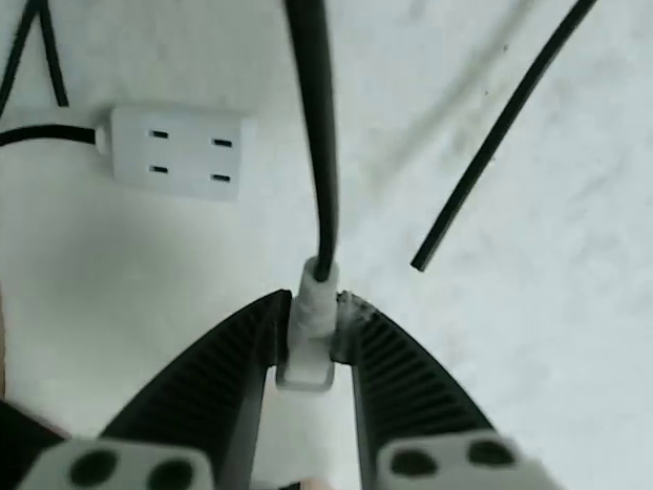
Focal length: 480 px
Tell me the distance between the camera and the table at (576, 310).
20.4 cm
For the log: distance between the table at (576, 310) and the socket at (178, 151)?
17.5 cm
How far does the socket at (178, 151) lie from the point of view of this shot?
18.0 cm
